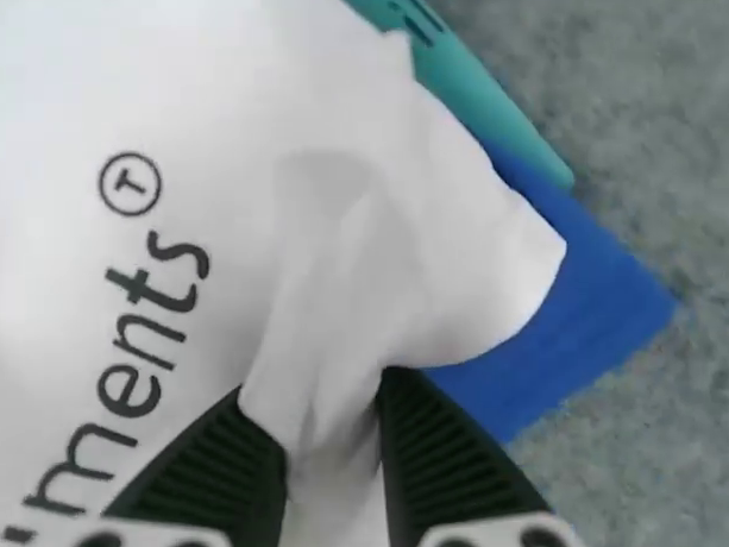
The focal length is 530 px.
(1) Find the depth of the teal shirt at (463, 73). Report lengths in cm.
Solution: 16.9 cm
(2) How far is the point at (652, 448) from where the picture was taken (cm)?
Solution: 19.7 cm
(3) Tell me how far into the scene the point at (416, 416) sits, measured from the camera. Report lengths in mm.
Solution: 106 mm
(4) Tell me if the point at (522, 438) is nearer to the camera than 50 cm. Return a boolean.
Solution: True
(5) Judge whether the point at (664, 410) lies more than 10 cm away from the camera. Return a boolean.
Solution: True
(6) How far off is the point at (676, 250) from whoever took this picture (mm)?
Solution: 195 mm
